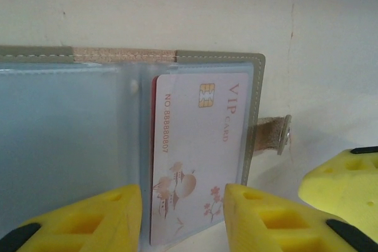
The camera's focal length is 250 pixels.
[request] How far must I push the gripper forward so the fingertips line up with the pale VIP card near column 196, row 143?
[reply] About 3.2 cm
